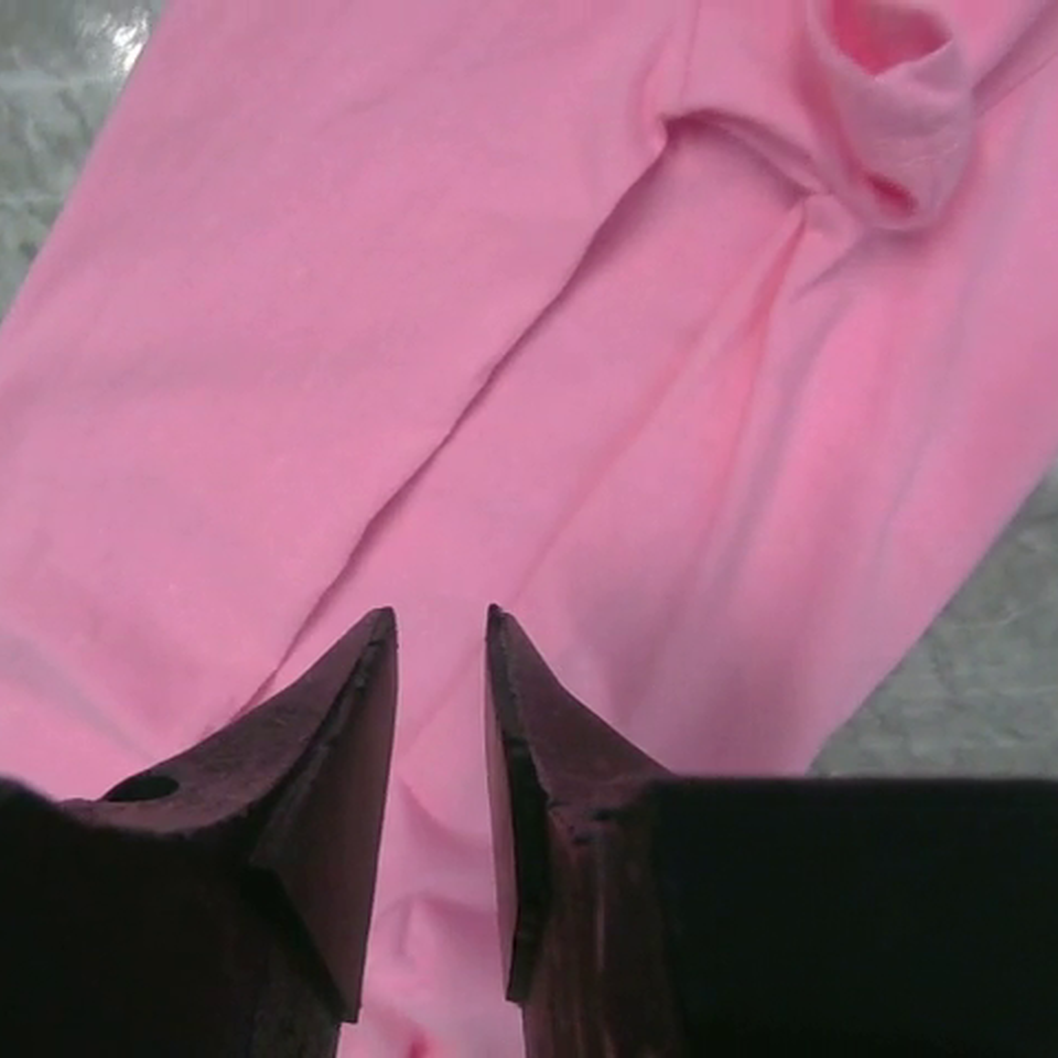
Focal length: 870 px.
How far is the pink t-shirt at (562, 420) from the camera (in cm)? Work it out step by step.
Actual size ≈ 23.8 cm
Edges: (96, 152), (923, 628)
Size in the image = √((923 - 96)² + (628 - 152)²) = 954 px
Distance from the camera = focal length · actual size / size in the image = 870 · 23.8 / 954 = 21.7 cm
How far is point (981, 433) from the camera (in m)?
0.206
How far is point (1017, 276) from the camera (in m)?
0.196
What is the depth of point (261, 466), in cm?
23.0
